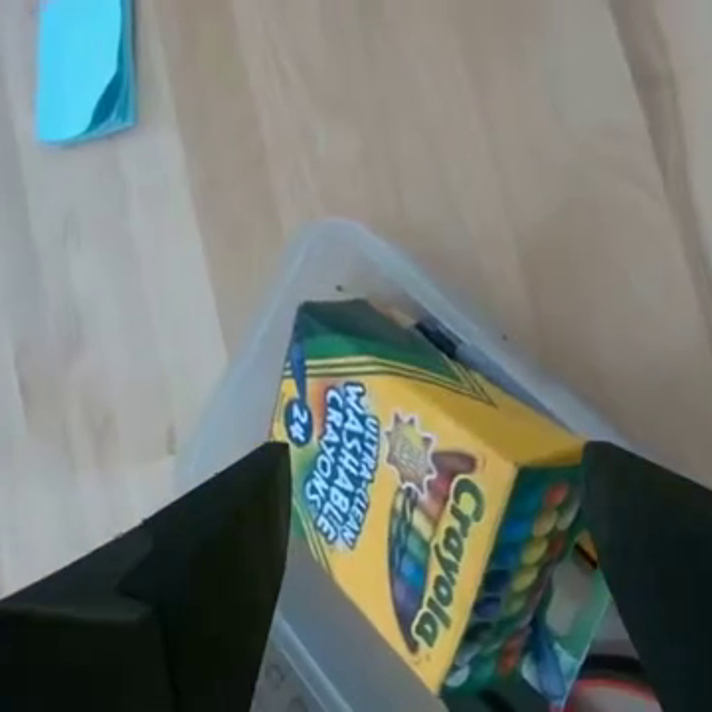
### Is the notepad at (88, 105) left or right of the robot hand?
left

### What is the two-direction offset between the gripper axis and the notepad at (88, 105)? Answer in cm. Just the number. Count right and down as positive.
(-15.9, -6.7)

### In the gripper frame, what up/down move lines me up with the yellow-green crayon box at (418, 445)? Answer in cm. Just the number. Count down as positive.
2.2

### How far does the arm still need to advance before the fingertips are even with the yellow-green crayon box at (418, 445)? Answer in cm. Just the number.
5.2

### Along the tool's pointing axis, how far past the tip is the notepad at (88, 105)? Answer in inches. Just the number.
9.9

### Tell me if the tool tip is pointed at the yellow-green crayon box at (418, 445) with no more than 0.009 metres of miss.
No.

